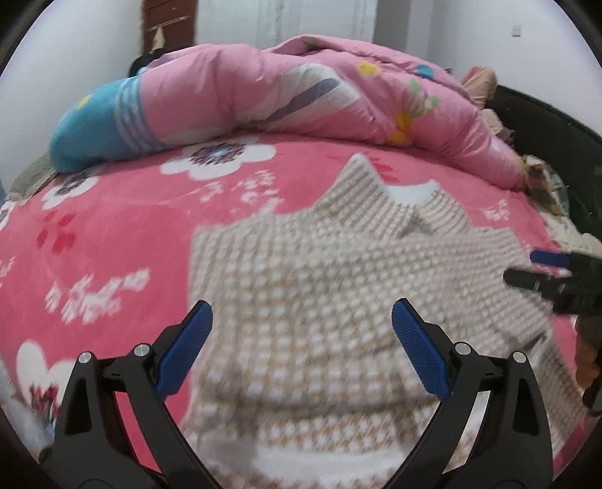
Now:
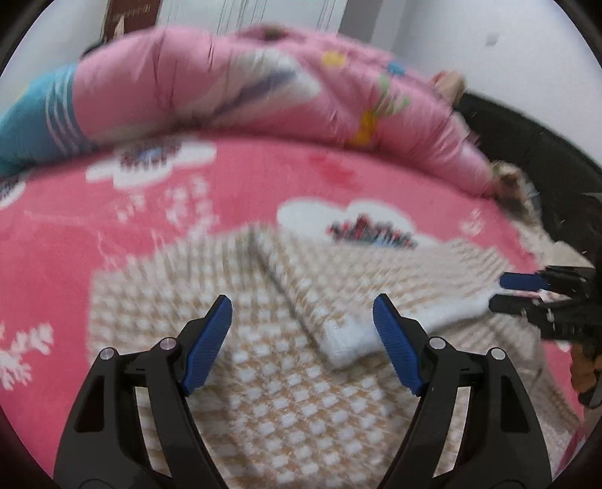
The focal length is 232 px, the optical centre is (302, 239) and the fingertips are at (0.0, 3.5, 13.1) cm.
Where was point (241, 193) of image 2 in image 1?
[300, 182]
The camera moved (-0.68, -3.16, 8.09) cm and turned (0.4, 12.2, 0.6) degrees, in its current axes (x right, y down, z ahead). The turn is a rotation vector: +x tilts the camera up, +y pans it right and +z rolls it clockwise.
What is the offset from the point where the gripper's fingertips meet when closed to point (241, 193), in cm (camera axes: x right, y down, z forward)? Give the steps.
Match in image 1: (300, 182)
Lens distortion: small
Corrected for the turn = (300, 182) rotated by (-0.4, -12.2, -0.6) degrees = (249, 183)
Shift in y = 183 - 193 = -10 px
Pixels from centre = 183 - 239 = -56 px
Depth = (focal length * move down - pixels from centre * move ahead) / shift = (232 * (-3.16) - (-56) * 8.09) / (-10) = (-733.12 - (-453.04)) / (-10) = -280.08 / (-10) = 28.0 cm
Right of the camera ~ -7.7 cm
Down from the camera ~ -5.8 cm
Offset = (right, down, depth) - fingertips = (-7.7, -5.8, 28.0) - (0.0, 3.5, 13.1) = (-7.7, -9.3, 14.9) cm
If I closed now, would that point be between the fingertips? no
